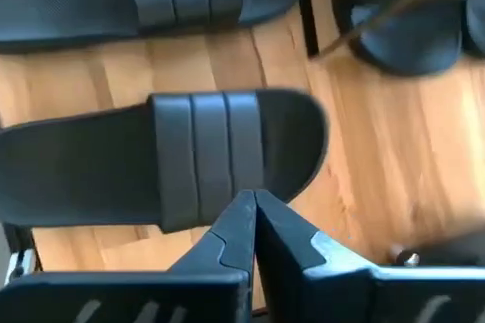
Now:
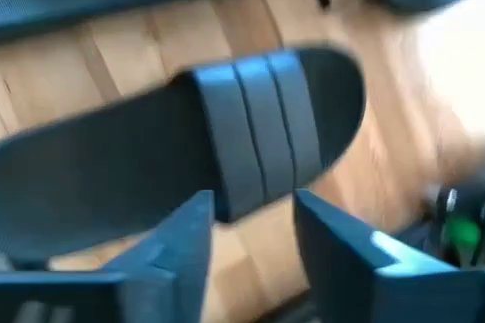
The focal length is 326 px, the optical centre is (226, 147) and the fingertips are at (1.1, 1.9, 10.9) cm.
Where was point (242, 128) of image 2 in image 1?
[186, 149]
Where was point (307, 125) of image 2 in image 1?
[252, 158]
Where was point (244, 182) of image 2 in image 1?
[180, 197]
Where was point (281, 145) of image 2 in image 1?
[222, 172]
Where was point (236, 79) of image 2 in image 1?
[189, 108]
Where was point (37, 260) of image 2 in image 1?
[21, 228]
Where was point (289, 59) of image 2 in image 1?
[246, 98]
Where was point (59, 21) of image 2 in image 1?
[68, 42]
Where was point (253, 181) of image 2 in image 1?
[189, 199]
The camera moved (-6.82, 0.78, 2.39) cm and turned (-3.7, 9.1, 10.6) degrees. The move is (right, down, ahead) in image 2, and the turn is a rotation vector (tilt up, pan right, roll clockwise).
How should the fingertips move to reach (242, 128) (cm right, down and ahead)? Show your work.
Same point in image 1: (186, 149)
Lens distortion: small
Without the rotation = (186, 149) rotated by (3.7, -9.1, -10.6) degrees = (131, 140)
Disparity in x = 131 - 242 = -111 px
Pixels from centre = 131 - 226 = -95 px
Depth = (focal length * move right - pixels from centre * move ahead) / disparity = (326 * (-6.82) - (-95) * 2.39) / (-111) = (-2223.32 - (-227.05)) / (-111) = -1996.27 / (-111) = 18.0 cm
Right of the camera = (x - centre x) * depth / focal length = (242 - 226) * 18.0 / 326 = 0.9 cm
Down from the camera = (y - centre y) * depth / focal length = (128 - 147) * 18.0 / 326 = -1.0 cm
From the fingertips = (right, down, depth) - fingertips = (0.9, -1.0, 18.0) - (1.1, 1.9, 10.9) = (-0.2, -2.9, 7.1) cm
Between the fingers? no
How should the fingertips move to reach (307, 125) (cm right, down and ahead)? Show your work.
Same point in image 1: (252, 158)
Lens distortion: small
Without the rotation = (252, 158) rotated by (3.7, -9.1, -10.6) degrees = (200, 137)
Disparity in x = 200 - 307 = -107 px
Pixels from centre = 200 - 226 = -26 px
Depth = (focal length * move right - pixels from centre * move ahead) / disparity = (326 * (-6.82) - (-26) * 2.39) / (-107) = (-2223.32 - (-62.14)) / (-107) = -2161.18 / (-107) = 20.2 cm
Right of the camera = (x - centre x) * depth / focal length = (307 - 226) * 20.2 / 326 = 5.0 cm
Down from the camera = (y - centre y) * depth / focal length = (125 - 147) * 20.2 / 326 = -1.4 cm
From the fingertips = (right, down, depth) - fingertips = (5.0, -1.4, 20.2) - (1.1, 1.9, 10.9) = (3.9, -3.3, 9.3) cm
Between the fingers? no
